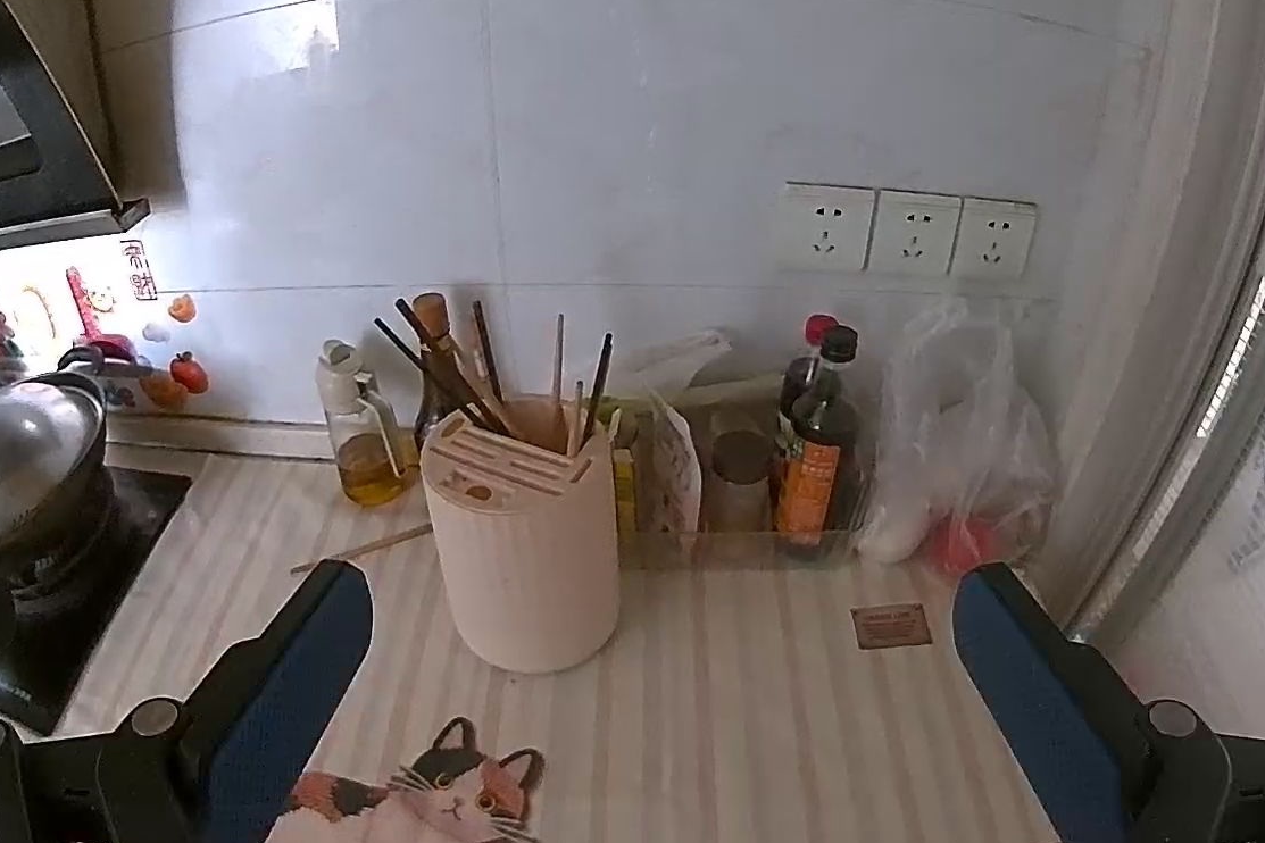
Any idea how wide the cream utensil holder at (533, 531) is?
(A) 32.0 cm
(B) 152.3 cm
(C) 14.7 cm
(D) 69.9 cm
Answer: C
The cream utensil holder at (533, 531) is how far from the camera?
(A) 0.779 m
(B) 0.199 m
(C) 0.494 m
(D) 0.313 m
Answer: C
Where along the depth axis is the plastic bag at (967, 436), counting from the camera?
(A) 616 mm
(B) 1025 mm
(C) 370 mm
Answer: A
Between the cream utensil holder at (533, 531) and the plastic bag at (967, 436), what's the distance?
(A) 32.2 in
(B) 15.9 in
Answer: B
